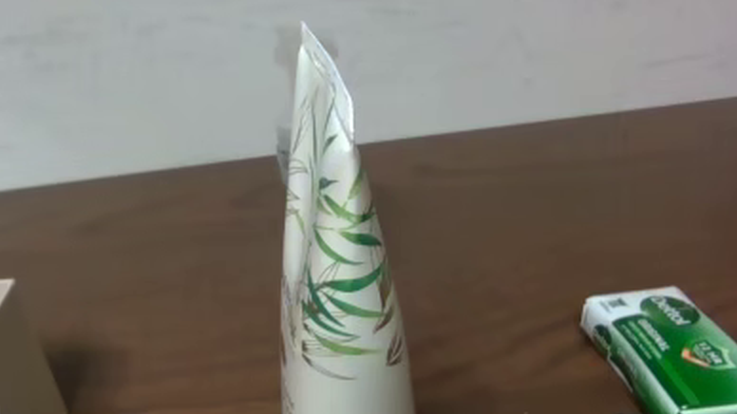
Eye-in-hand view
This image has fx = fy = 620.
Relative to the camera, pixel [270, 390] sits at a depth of 33 centimetres.
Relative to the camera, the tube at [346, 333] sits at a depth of 17 centimetres.
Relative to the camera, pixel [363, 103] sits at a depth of 59 centimetres.
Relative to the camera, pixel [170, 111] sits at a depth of 56 centimetres.
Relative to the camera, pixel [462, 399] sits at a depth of 32 centimetres.
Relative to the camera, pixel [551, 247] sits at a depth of 45 centimetres.
